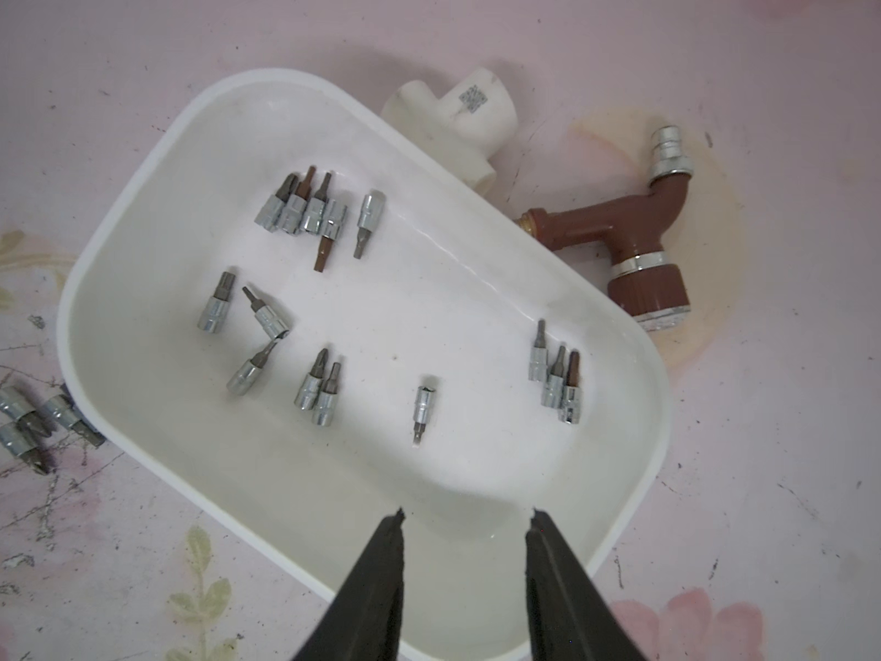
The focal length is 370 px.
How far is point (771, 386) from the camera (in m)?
0.230
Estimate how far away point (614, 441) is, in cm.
18.6
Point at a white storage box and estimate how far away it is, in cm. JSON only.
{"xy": [452, 320], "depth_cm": 21.8}
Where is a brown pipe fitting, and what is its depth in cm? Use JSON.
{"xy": [624, 228], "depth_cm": 20.1}
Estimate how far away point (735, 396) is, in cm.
22.9
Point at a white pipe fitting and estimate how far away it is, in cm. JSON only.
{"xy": [465, 125], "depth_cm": 18.5}
